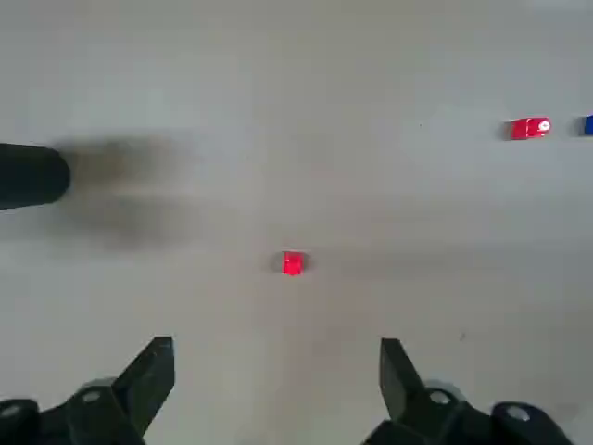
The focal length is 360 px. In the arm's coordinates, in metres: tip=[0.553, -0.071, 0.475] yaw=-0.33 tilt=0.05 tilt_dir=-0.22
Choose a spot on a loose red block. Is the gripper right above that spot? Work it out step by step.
Loose red block: pixel (292, 264)
Where the gripper would land: (285, 223)
Gap right in the picture ≈ 0.011 m
Gap up in the picture ≈ -0.063 m
Picture right, in the arm's axes = (cos(yaw), sin(yaw)) = (cos(-0.33), sin(-0.33)) = (0.946, -0.324)
Picture up, in the arm's axes = (-sin(yaw), cos(yaw)) = (0.324, 0.946)
Move = gap right × picture right + gap up × picture up = 0.011 × (0.946, -0.324) + (-0.063) × (0.324, 0.946) = (-0.010, -0.063) m
Target = tip + move = (0.553, -0.071) + (-0.010, -0.063) = (0.543, -0.134) m
Length of the move = √((-0.010)² + (-0.063)²) = 0.064 m
Lined up (within 0.02 m)? 0.064 ≥ 0.02, so no
